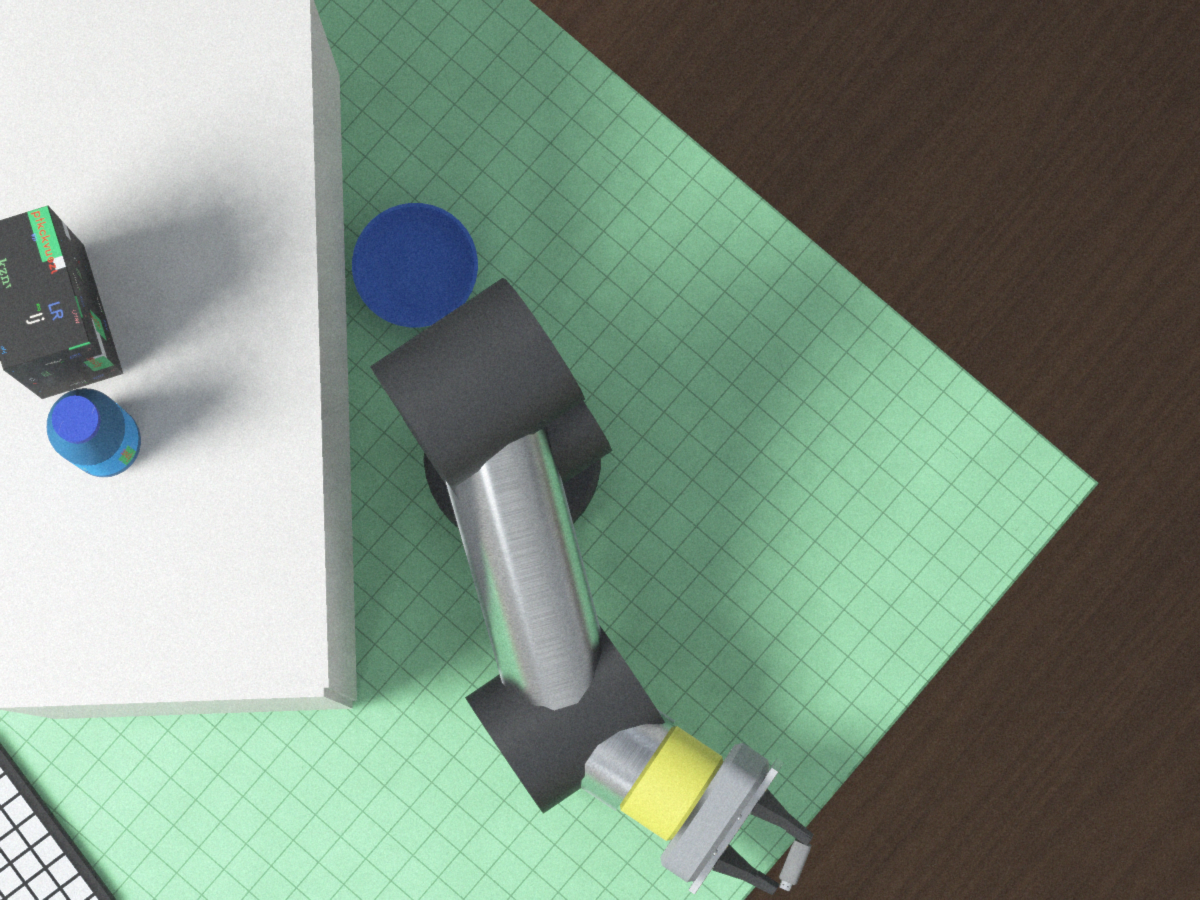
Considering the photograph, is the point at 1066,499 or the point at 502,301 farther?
the point at 1066,499

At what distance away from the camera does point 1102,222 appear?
143.18 inches

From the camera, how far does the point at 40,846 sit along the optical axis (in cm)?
264.7

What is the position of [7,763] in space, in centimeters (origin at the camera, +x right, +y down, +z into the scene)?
(-44.9, 23.8, 265.6)

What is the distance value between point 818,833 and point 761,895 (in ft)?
0.28

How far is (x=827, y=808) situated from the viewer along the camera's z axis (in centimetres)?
357.4

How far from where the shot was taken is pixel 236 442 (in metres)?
2.40

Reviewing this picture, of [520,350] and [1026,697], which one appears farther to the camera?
[1026,697]

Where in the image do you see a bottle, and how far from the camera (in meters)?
(93, 432), 2.263 meters

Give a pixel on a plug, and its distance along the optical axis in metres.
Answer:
(794,864), 2.572 metres

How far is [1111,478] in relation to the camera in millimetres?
3609

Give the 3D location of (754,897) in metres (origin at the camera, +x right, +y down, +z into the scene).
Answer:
(0.157, 0.456, 3.565)

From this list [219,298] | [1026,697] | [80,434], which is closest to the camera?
[80,434]

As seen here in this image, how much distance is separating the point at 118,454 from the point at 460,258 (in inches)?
17.90

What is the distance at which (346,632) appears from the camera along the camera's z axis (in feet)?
8.48

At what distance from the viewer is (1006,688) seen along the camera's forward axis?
3.59 meters

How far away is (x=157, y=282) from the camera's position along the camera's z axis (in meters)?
2.41

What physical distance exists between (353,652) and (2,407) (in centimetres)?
38.2

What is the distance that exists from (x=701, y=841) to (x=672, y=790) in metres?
0.05
